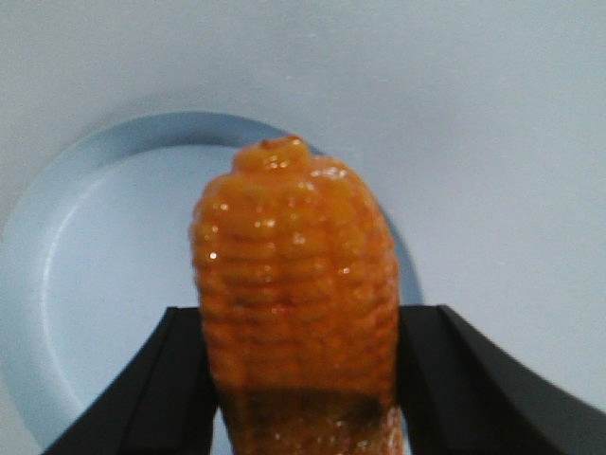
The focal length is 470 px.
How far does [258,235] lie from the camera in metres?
0.086

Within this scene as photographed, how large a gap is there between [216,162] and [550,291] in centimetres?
15.5

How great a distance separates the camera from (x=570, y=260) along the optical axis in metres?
0.201

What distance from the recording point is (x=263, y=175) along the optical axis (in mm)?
92

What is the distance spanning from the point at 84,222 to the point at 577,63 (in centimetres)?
21.9

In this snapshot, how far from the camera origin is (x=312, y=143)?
19.9 cm

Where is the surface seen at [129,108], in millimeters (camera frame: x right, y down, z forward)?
(-73, -46, 201)

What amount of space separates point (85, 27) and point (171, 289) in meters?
0.117

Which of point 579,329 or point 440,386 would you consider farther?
point 579,329

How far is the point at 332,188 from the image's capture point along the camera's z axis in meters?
0.093

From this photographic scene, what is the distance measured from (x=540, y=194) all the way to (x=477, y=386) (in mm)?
139

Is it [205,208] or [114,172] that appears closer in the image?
[205,208]

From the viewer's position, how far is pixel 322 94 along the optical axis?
0.647ft

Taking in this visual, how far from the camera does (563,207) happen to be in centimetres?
19.9

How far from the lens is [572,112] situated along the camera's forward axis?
19.4 centimetres

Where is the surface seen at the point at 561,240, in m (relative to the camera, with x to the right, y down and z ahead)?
(0.112, 0.010, 0.200)

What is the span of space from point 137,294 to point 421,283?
0.127m

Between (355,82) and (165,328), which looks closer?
(165,328)

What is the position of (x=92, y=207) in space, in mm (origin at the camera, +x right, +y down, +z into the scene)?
(-92, -4, 207)

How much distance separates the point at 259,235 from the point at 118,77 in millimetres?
148

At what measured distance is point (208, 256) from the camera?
0.292 feet
